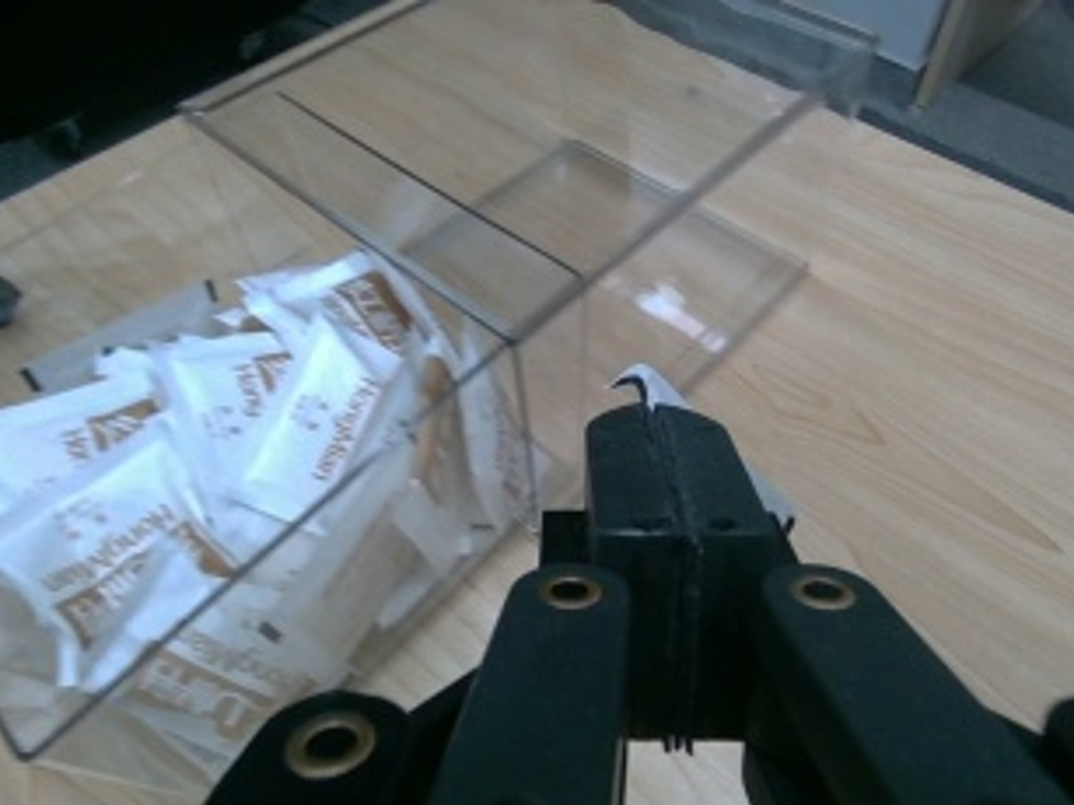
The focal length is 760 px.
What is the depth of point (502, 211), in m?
0.384
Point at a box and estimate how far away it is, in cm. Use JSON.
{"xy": [484, 148], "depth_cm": 37.5}
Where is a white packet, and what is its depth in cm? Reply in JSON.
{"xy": [40, 439], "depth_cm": 22.6}
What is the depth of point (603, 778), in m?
0.051
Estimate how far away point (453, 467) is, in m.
0.226
